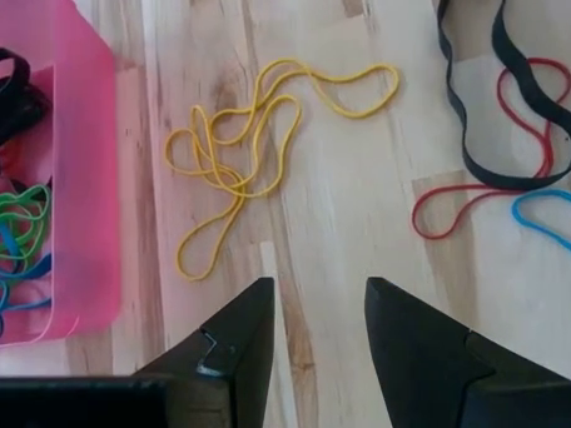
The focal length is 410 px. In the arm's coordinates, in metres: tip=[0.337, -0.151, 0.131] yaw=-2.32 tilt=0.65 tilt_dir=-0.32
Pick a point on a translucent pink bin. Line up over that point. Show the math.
Translucent pink bin: at (39, 26)
Where the gripper would land: (380, 313)
Gap right in the image: about -0.256 m
Gap up in the image: about 0.228 m
Image right, in the arm's axes = (cos(yaw), sin(yaw)) = (cos(-2.32), sin(-2.32)) = (-0.681, -0.732)
Image up, in the arm's axes = (-sin(yaw), cos(yaw)) = (0.732, -0.681)
Move = gap right * image right + gap up * image up = -0.256 * (-0.681, -0.732) + 0.228 * (0.732, -0.681) = (0.341, 0.032) m
New position = tip + move = (0.337, -0.151) + (0.341, 0.032) = (0.678, -0.119) m
Length of the move = sqrt(0.341^2 + 0.032^2) = 0.342 m
Lined up before the move (within 0.02 m)? 0.342 >= 0.02, so no
